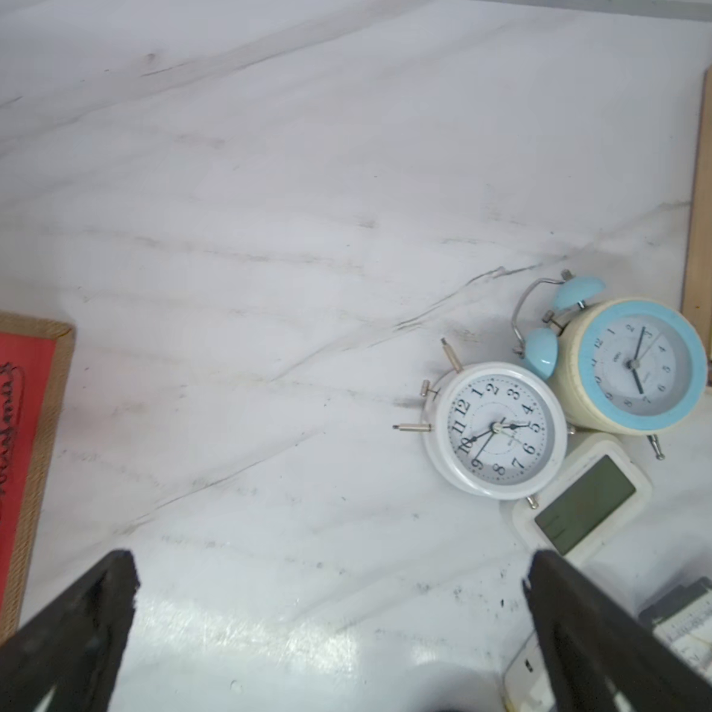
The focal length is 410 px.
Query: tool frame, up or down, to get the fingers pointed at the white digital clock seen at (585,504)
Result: For pointing at the white digital clock seen at (585,504), the required vertical shift in the gripper's own frame is down.
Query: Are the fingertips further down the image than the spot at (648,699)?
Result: No.
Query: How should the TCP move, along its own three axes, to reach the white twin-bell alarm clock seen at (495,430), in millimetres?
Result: In gripper coordinates, the offset from the fingertips to the white twin-bell alarm clock seen at (495,430) is 107 mm right, 76 mm down and 152 mm forward.
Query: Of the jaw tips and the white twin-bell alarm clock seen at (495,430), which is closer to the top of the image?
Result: The white twin-bell alarm clock seen at (495,430) is closer to the top edge than the jaw tips.
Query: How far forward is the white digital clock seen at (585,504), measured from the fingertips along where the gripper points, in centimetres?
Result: Approximately 13.7 cm.
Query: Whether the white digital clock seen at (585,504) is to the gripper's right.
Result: yes
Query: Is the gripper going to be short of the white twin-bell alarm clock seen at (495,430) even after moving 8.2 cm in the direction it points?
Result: yes
